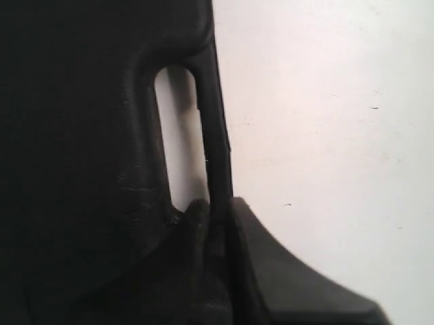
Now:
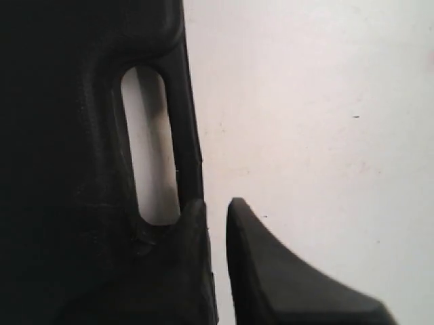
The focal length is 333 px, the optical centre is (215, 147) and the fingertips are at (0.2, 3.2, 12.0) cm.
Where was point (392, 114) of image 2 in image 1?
[410, 106]
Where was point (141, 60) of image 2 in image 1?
[175, 59]
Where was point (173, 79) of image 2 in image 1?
[203, 76]
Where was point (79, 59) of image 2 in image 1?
[122, 59]
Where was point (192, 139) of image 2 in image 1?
[221, 132]
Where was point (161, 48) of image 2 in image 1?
[193, 48]
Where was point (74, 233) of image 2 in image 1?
[117, 216]
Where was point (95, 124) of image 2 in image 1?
[136, 118]
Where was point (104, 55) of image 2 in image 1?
[143, 54]
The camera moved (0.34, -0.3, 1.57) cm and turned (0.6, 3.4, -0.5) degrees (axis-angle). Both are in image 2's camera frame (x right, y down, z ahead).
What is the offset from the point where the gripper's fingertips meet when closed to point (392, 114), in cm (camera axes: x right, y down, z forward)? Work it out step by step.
In image 1: (410, 106)
Lens distortion: small
Corrected for the turn = (410, 106) rotated by (-0.6, -3.4, 0.5) degrees = (384, 112)
Parallax in x = 384 - 392 = -8 px, too small to triangulate
Depth by eye ≈ 21.7 cm
Right of the camera = (x - centre x) · depth / focal length = (392 - 215) · 21.7 / 333 = 11.5 cm
Down from the camera = (y - centre y) · depth / focal length = (114 - 147) · 21.7 / 333 = -2.2 cm
Offset = (right, down, depth) - fingertips = (11.5, -2.2, 21.7) - (0.2, 3.2, 12.0) = (11.3, -5.4, 9.7) cm
Would the fingertips close on that exact spot? no
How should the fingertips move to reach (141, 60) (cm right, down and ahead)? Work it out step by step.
In image 1: (175, 59)
Lens distortion: small, but the parallax is too slight for a reliable depth
Depth by eye ≈ 14.9 cm
Right of the camera = (x - centre x) · depth / focal length = (141 - 215) · 14.9 / 333 = -3.3 cm
Down from the camera = (y - centre y) · depth / focal length = (60 - 147) · 14.9 / 333 = -3.9 cm
Offset = (right, down, depth) - fingertips = (-3.3, -3.9, 14.9) - (0.2, 3.2, 12.0) = (-3.5, -7.1, 2.9) cm
Would the fingertips close on that exact spot? no
